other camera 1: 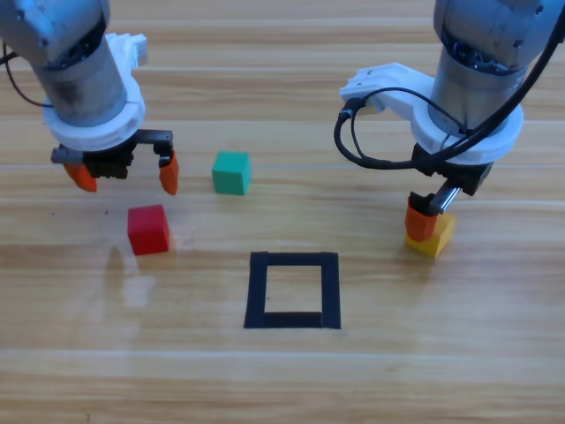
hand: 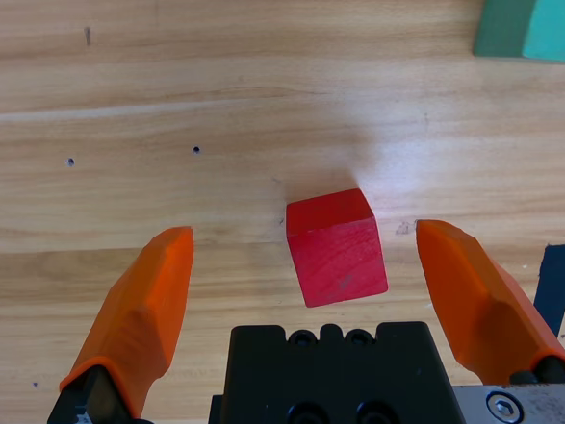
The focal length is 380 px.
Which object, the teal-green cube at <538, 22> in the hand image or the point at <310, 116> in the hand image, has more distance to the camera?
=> The point at <310, 116> in the hand image is more distant.
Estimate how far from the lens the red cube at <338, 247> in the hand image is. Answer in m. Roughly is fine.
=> It's 0.17 m away.
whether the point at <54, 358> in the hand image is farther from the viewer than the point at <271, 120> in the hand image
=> Yes
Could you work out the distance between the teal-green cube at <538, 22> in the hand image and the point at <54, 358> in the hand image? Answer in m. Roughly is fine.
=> The distance is about 0.32 m.
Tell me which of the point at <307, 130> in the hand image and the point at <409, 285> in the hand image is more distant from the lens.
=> Farther: the point at <409, 285> in the hand image
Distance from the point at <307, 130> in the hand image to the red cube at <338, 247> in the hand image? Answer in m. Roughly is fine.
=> About 0.06 m.
